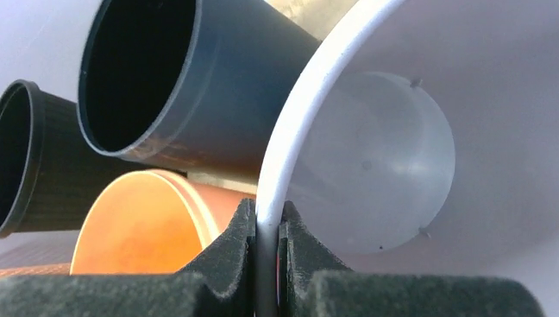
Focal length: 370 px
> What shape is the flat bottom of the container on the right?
Round, like a disc.
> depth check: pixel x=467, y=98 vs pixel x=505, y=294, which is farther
pixel x=467, y=98
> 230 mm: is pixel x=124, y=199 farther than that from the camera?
yes
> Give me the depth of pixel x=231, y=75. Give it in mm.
330
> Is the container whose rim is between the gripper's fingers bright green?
No, it's white or pale grey.
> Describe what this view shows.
A gripper's black fingers are at the bottom edge, on either side of the rim of a large whitish container that fills the right of the view. To the left are two dark open containers and an orange one, with part of something else orange at the lower left edge. A pale lilac surface shows behind them at the upper left.
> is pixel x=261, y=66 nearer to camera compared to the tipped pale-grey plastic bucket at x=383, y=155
no
